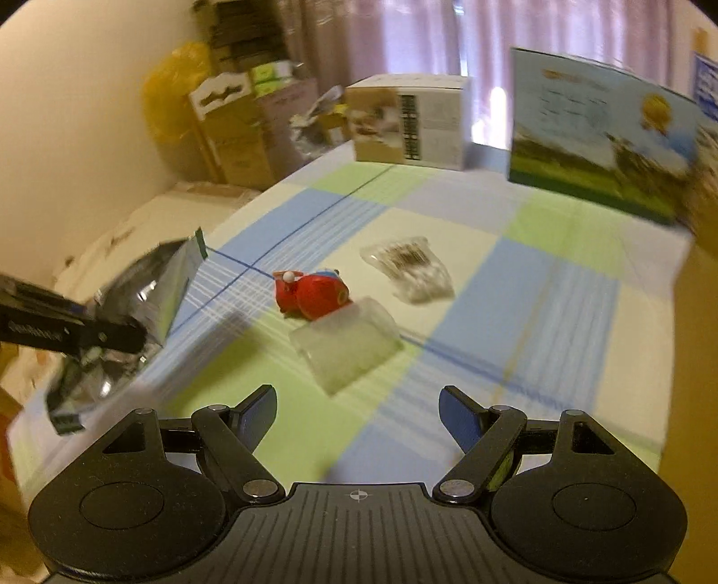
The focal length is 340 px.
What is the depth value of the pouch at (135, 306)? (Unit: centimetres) Maybe 19.6 cm.
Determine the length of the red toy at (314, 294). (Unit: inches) It comes to about 2.6 in.
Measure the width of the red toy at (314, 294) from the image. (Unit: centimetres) I'd say 3.9 cm.
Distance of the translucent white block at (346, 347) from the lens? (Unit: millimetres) Roughly 269 mm from the viewpoint.
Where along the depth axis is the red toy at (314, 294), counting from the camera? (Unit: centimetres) The camera is 26.7 cm from the red toy at (314, 294).
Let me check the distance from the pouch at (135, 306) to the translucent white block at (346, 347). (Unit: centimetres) It comes to 16.5 cm.
